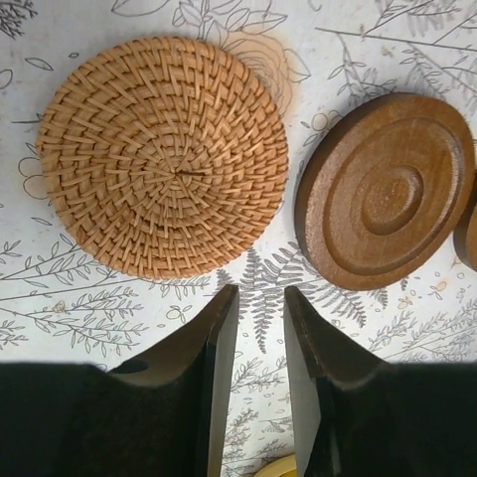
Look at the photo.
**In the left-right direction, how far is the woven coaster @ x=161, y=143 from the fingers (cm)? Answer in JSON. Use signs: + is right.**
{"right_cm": -3.7}

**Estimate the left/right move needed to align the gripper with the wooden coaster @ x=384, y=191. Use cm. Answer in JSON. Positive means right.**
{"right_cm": 6.5}

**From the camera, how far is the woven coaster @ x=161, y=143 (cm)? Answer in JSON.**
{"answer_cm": 14.7}

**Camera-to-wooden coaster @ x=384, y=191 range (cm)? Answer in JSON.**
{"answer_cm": 20.4}

